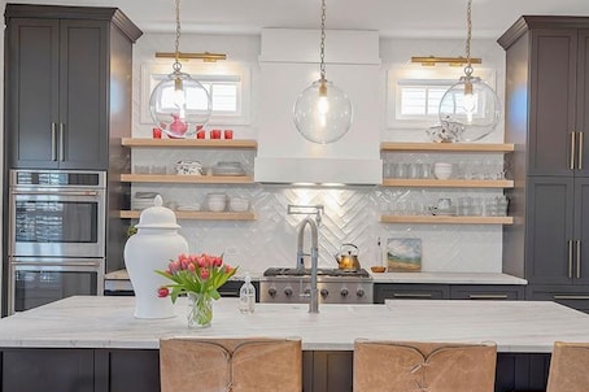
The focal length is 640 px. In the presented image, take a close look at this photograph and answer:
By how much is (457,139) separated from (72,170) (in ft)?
10.1

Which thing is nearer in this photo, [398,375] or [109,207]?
[398,375]

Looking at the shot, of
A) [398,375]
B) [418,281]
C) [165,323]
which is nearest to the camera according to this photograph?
[398,375]

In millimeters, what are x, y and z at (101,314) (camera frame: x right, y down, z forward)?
(-854, 528, 2878)

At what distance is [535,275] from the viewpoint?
4.80 metres

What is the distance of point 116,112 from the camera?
5.10 metres

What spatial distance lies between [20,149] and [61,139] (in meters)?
0.32

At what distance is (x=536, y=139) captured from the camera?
486 centimetres

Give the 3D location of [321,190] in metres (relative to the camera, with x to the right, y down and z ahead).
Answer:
(0.23, -0.05, 5.49)

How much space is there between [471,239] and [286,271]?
1.67 m

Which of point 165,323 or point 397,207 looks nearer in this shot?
point 165,323

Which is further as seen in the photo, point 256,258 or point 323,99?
point 256,258

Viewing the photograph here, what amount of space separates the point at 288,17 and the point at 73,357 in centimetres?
327

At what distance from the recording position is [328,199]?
5484 mm

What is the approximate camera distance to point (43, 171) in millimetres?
4881

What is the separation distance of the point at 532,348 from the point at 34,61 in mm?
4162

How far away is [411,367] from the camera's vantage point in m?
2.09

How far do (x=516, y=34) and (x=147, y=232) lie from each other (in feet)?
11.9

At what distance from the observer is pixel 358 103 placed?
17.0 feet

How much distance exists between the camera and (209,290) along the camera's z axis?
2.55m

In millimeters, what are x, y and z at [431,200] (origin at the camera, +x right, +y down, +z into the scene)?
(1179, 39, 5477)

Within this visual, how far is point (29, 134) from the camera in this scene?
16.1 ft

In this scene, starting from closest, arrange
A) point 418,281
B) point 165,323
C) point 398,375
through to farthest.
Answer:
point 398,375
point 165,323
point 418,281
